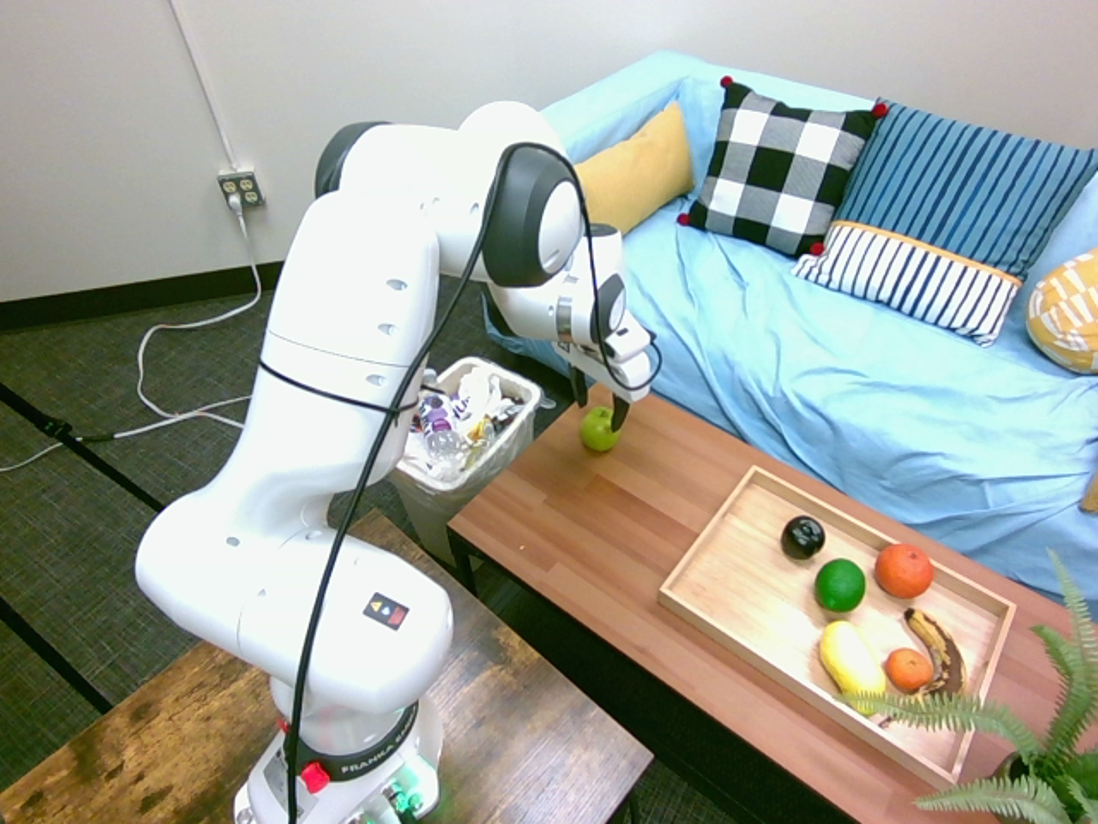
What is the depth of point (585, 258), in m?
0.906
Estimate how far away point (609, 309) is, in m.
0.885
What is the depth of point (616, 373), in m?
1.029
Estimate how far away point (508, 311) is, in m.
0.900
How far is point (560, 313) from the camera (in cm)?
88.8
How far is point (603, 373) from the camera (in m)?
1.058
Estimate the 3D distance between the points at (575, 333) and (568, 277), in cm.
7.5
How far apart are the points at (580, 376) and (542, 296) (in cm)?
27.5
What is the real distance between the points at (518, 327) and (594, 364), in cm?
19.1
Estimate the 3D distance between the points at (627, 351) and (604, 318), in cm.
11.1
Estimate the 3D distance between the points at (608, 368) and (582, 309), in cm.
18.1
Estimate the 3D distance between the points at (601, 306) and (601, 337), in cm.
4.5
